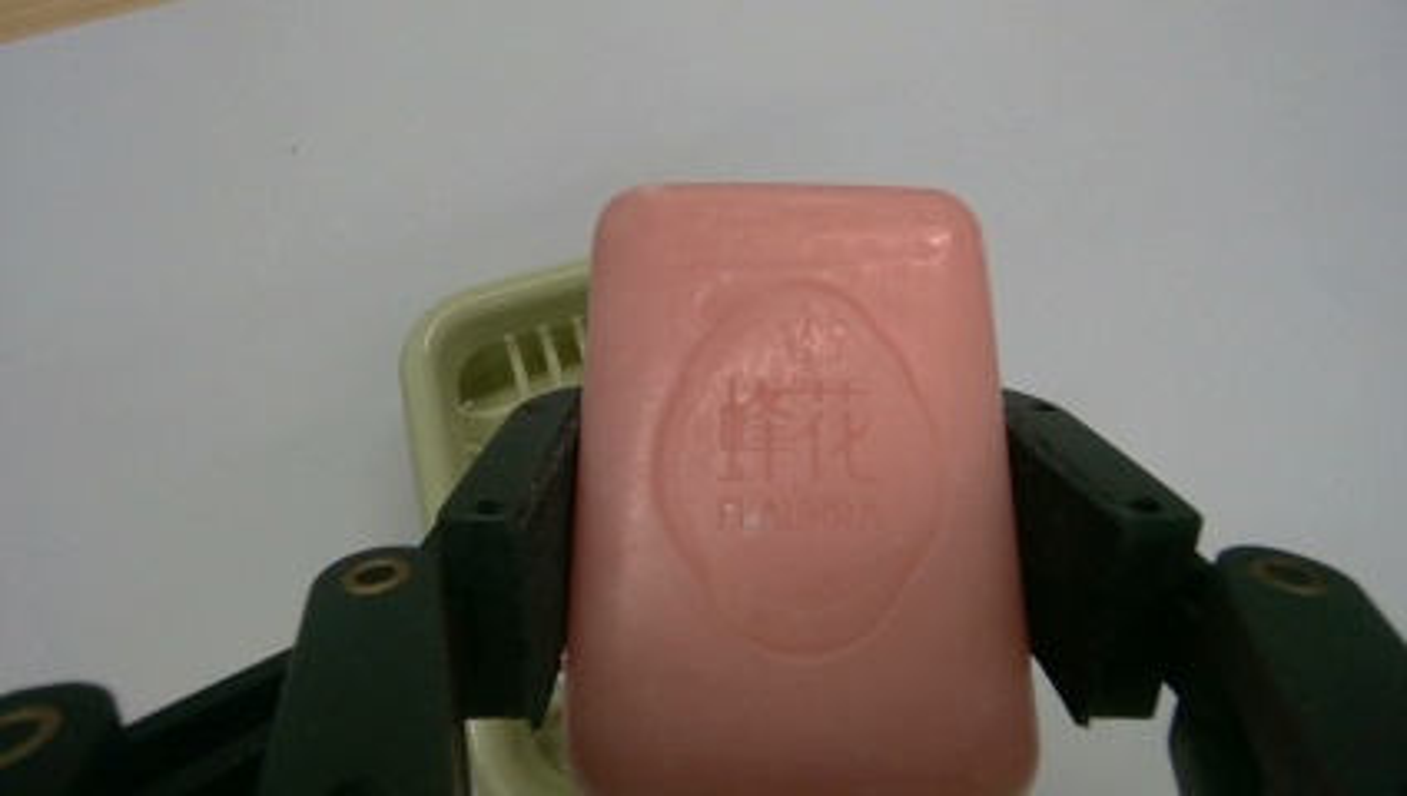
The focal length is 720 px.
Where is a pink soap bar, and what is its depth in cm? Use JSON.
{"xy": [798, 631], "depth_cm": 7.5}
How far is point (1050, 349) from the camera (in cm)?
20.3
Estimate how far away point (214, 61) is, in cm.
24.7
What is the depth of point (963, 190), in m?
0.227
